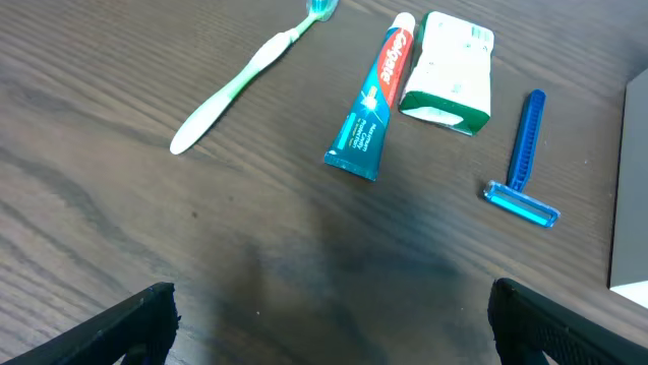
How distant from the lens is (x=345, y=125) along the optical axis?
0.21 metres

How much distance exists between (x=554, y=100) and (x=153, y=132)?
11.54 inches

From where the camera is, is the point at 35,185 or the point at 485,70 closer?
the point at 35,185

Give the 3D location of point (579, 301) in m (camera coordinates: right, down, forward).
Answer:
(0.145, 0.068, 0.184)

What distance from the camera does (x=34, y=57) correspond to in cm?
21.9

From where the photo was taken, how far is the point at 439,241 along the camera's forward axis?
0.19 meters

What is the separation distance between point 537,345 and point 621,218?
0.19 meters

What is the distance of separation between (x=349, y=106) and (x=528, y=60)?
16.8 cm

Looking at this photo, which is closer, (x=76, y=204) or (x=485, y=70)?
(x=76, y=204)

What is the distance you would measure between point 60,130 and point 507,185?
28.0 cm

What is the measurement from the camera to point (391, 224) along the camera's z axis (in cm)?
19.3

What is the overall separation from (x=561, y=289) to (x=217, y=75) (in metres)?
0.25

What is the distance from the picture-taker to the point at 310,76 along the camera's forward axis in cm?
23.7

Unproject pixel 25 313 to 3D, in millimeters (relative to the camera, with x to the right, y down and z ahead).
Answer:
(-139, 61, 154)

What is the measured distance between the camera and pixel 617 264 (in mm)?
192

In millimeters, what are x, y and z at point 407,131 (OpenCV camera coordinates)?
(57, -35, 225)

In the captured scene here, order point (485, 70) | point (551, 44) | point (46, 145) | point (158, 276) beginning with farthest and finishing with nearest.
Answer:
point (551, 44)
point (485, 70)
point (46, 145)
point (158, 276)

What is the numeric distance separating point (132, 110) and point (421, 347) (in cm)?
21.8

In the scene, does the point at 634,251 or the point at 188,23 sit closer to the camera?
the point at 634,251

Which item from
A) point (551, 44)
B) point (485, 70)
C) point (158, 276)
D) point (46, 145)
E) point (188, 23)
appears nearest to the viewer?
point (158, 276)

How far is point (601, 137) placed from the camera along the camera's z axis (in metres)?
0.24

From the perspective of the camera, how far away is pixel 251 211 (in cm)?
18.8

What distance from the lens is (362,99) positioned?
0.707 feet
